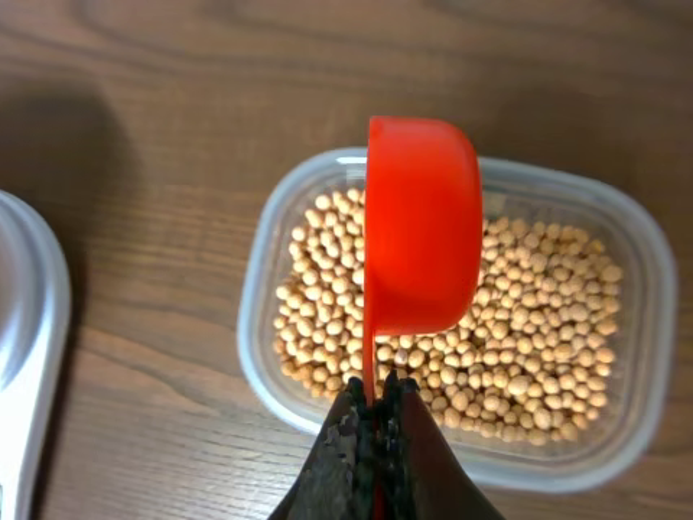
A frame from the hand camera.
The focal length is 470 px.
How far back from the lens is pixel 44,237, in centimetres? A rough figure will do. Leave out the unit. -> 28
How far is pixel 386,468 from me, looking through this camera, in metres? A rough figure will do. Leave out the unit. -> 0.07
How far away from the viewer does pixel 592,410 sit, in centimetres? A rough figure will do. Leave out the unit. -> 18
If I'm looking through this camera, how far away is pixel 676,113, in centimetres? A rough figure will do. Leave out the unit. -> 23
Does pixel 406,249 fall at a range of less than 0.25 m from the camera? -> Yes.
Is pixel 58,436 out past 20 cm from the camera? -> Yes.
